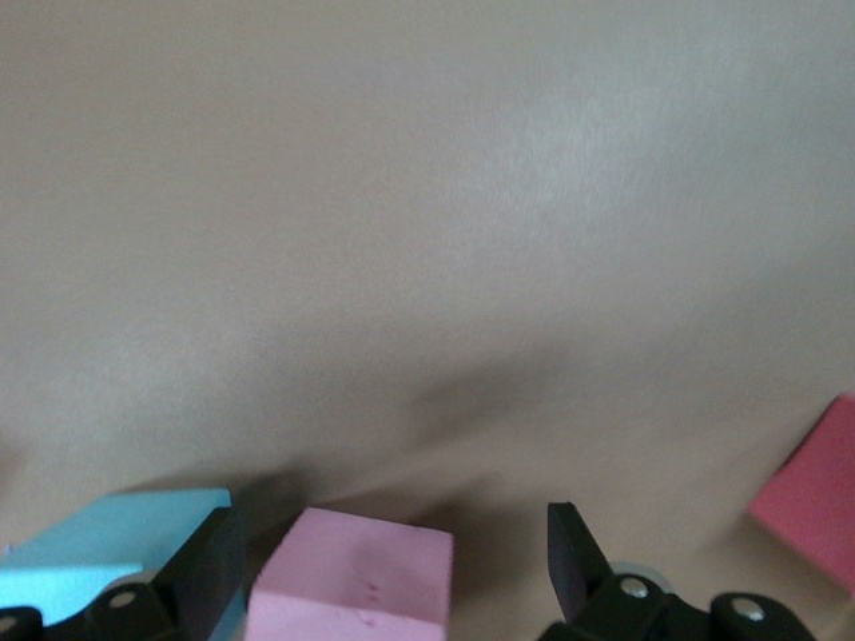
the dull pink block at pixel (349, 581) above/below tool axis (wrist cam): down: 3.0 cm
the dull pink block at pixel (349, 581) forward distance from tips along the tool axis: 0.9 cm
the dull pink block at pixel (349, 581) L-R distance from jaws: left: 1.7 cm
